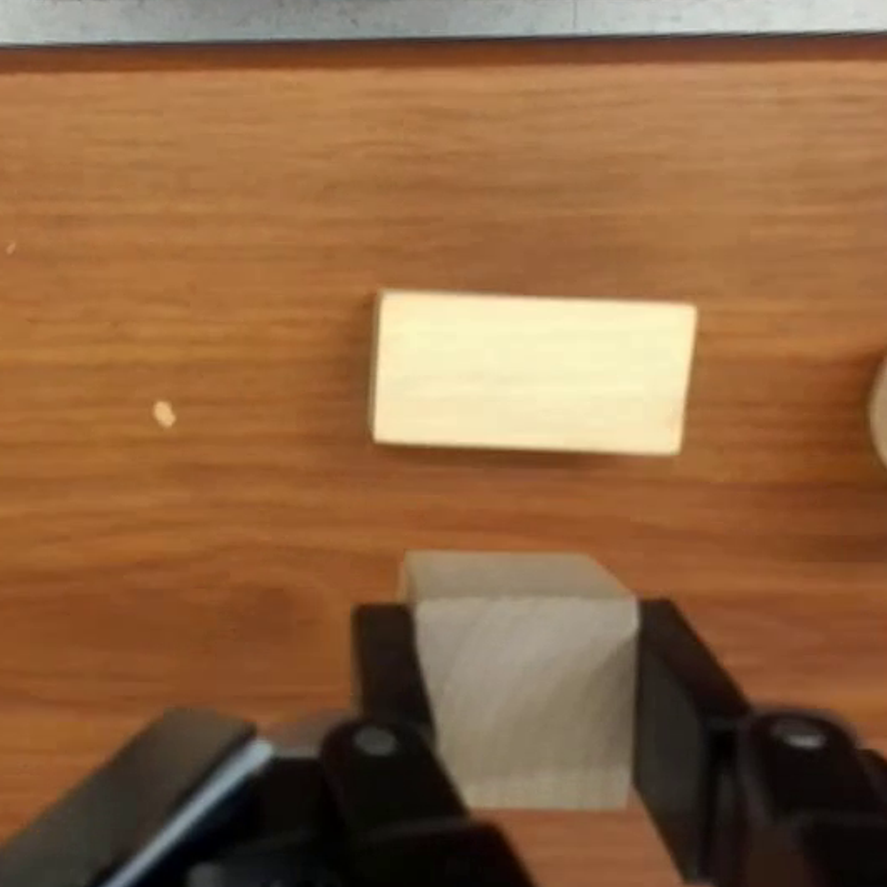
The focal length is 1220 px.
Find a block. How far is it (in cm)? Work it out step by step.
Position in the image: (549, 375)
Endpoints: (374, 366), (687, 380)
Apparent span = sqrt((687 - 374)^2 + (380 - 366)^2) = 313 px
Actual span: about 6.0 cm
Depth = focal length * actual span / apparent span = 1220 * 6.0 / 313 = 23.4 cm
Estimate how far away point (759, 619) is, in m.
0.277
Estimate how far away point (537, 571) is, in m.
0.179
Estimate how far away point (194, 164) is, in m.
0.256
